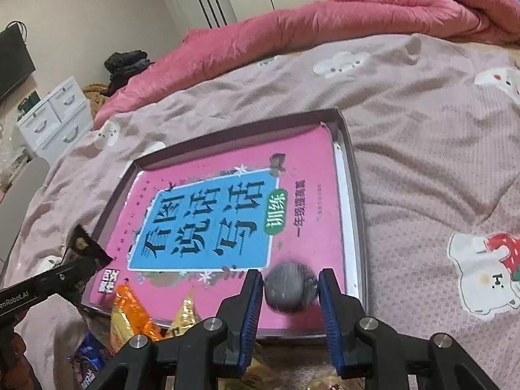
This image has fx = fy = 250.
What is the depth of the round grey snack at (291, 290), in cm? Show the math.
Actual size ≈ 3.4 cm
Endpoints: (291, 259), (291, 314)
Apparent size = 314 - 259 = 55 px
Depth = focal length × actual size / apparent size = 250 × 3.4 / 55 = 15.5 cm
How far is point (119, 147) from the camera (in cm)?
43.5
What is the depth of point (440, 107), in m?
0.225
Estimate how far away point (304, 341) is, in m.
0.128
